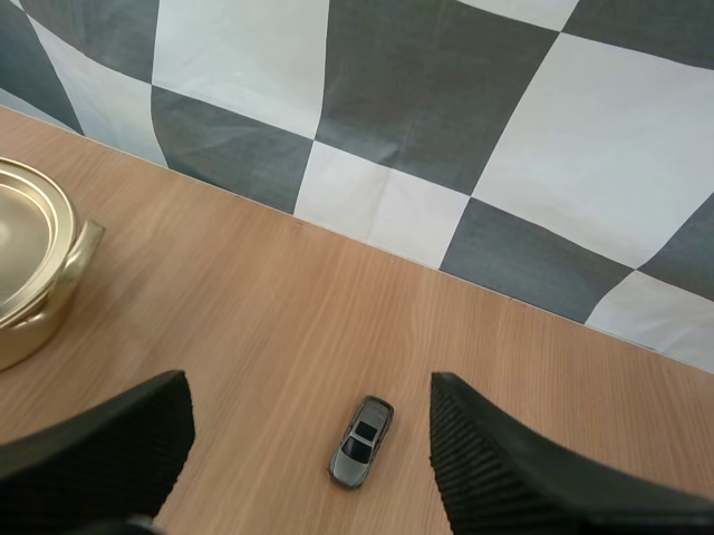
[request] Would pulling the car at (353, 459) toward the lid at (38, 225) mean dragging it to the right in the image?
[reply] no
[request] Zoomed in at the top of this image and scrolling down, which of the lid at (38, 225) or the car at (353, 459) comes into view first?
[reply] the lid
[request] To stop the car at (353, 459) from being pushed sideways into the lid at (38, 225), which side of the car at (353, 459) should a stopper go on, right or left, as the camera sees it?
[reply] left
